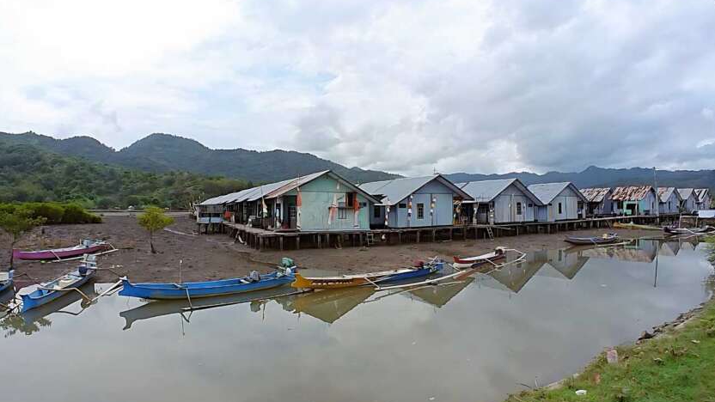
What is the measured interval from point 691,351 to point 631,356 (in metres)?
0.89

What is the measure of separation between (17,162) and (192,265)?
2969 inches

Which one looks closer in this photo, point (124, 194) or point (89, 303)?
point (89, 303)

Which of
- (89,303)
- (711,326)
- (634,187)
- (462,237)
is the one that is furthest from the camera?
(634,187)

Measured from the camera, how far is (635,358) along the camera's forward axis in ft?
25.4

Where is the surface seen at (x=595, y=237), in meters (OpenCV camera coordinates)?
(18.53, 2.84, 33.87)

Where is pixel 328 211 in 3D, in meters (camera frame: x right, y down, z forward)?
(-1.78, 0.64, 24.90)

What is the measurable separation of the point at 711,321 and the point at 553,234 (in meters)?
28.1

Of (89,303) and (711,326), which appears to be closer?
(711,326)

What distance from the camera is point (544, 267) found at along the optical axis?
22469mm

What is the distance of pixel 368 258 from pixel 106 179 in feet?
235

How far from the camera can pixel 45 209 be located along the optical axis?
3500cm

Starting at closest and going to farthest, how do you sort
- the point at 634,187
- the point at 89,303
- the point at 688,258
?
1. the point at 89,303
2. the point at 688,258
3. the point at 634,187

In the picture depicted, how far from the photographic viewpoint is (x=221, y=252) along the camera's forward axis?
22.7 meters

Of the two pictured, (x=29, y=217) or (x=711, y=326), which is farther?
(x=29, y=217)

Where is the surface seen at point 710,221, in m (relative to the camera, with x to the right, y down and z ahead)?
(36.59, 2.08, 45.97)

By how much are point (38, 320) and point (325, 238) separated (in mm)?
15257

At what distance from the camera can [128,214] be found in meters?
50.1

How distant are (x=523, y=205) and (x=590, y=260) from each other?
11.3 metres

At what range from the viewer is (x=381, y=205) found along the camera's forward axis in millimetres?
28878

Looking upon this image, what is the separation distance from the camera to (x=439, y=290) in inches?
653

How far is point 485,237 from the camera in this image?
107 feet

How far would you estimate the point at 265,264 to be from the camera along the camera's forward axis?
1976cm
